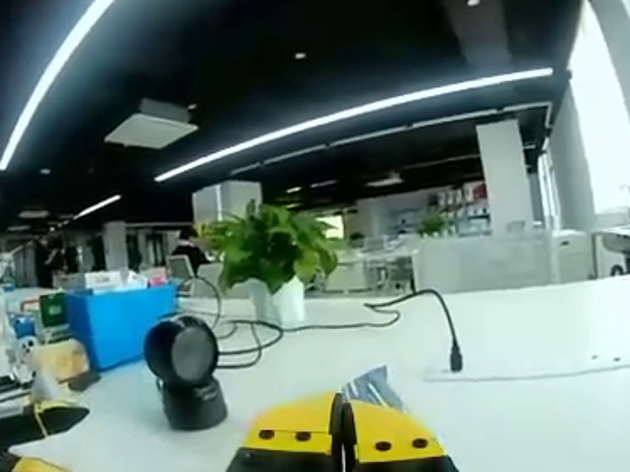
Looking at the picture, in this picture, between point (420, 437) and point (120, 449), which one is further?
point (120, 449)

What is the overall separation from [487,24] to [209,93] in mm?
2856

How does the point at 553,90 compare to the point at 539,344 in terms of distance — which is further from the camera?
the point at 553,90

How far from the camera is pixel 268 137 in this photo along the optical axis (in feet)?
14.91

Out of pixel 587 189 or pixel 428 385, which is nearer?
pixel 428 385

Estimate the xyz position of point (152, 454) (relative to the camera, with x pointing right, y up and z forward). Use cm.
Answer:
(-18.3, -23.3, 30.5)

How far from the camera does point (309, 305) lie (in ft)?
3.73

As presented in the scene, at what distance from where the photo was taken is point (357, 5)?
236.9cm

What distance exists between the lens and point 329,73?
338.7 cm

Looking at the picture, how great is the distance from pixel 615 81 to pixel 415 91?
2253 millimetres

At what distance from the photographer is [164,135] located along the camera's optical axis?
3.98 meters

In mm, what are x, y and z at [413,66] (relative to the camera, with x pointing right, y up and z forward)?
(987, 1764, 3315)

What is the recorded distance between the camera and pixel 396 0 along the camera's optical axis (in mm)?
2302

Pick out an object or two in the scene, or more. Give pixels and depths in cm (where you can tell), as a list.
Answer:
- scanner [184, 375]: 36.5 cm
- sheet goods [369, 390]

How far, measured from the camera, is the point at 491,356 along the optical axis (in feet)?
1.53

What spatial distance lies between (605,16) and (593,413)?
9.073ft

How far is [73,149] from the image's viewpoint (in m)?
4.02

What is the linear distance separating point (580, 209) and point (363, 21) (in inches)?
141.36
